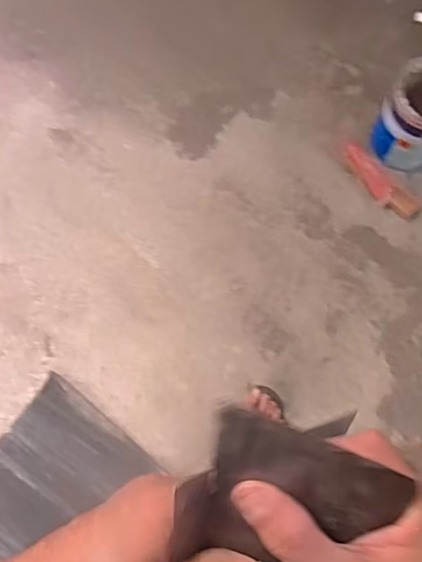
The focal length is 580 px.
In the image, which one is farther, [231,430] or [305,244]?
[305,244]

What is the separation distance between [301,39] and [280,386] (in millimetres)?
846

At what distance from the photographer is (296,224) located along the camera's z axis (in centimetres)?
142.4

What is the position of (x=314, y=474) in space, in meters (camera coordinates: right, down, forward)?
(0.050, 0.095, 0.269)

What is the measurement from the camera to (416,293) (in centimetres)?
139.0

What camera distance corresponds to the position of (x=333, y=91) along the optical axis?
1.48 m

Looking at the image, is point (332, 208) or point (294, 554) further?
point (332, 208)

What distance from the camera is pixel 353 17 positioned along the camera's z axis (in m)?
1.50

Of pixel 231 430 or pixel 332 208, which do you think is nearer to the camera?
pixel 231 430

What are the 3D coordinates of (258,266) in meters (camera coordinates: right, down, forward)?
(0.114, -0.023, 1.412)

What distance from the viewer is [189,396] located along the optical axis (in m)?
1.38

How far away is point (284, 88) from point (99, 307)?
0.70 metres

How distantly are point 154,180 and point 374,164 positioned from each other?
52.3cm

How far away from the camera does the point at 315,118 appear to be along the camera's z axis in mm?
1469

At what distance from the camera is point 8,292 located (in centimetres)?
141.3

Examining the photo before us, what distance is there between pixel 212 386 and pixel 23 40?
3.142 feet

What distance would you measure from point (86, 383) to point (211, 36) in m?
0.92

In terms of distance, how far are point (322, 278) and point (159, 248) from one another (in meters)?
0.40

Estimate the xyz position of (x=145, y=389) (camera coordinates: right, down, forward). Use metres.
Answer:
(-0.159, 0.273, 1.378)

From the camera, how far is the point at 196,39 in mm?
1558

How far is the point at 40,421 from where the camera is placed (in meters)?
1.32
